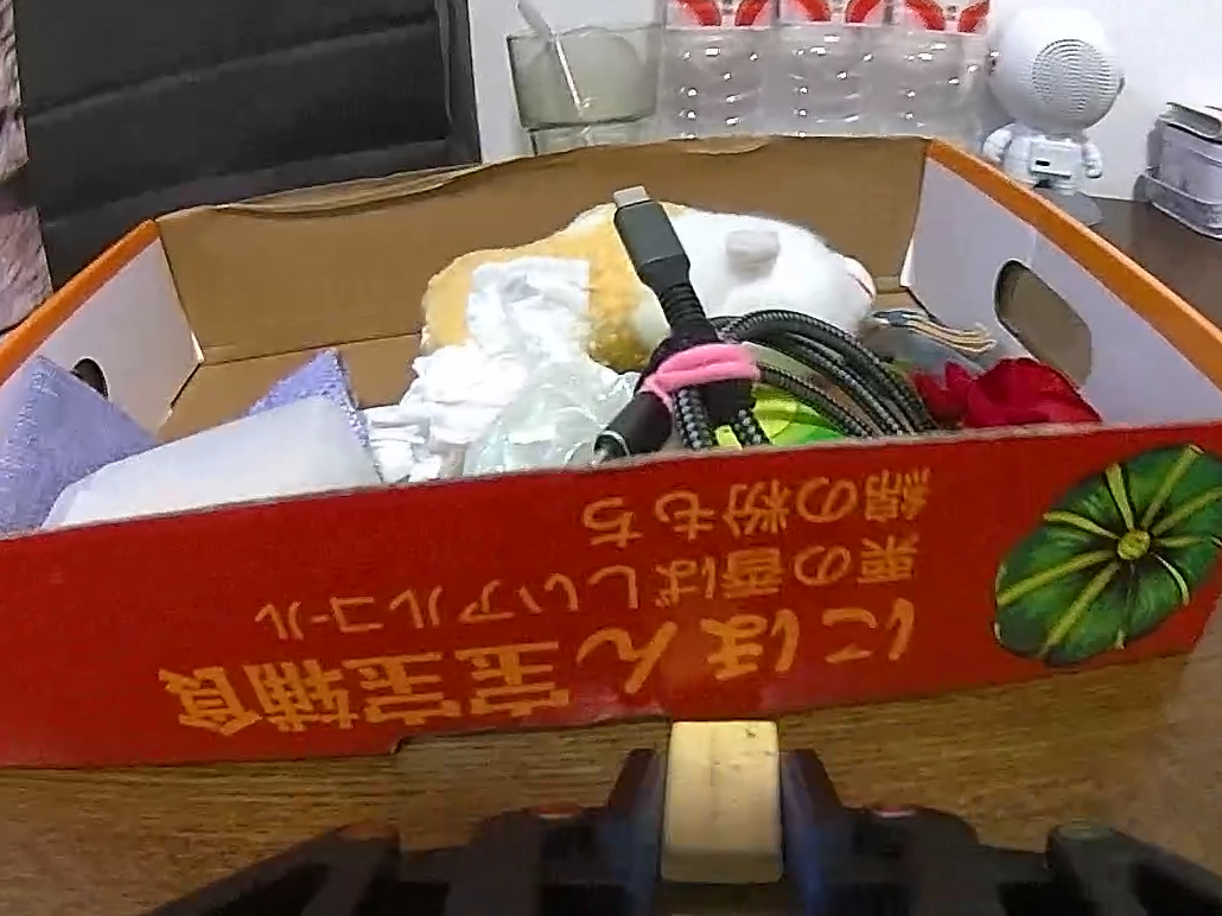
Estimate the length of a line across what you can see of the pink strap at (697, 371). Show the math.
Physical size ≈ 2.3 cm
Edge pixels: (641, 389), (748, 356)
Apparent size = √((748 - 641)² + (389 - 356)²) = 112 px
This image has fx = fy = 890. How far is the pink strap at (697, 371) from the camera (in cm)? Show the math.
Depth = focal length · physical size / apparent size = 890 · 2.3 / 112 = 18.3 cm
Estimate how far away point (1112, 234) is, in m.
0.478
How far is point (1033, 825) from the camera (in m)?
0.166
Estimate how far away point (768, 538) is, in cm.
15.2
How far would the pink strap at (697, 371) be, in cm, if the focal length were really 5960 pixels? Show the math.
Depth = focal length · physical size / apparent size = 5960 · 2.3 / 112 = 122.4 cm
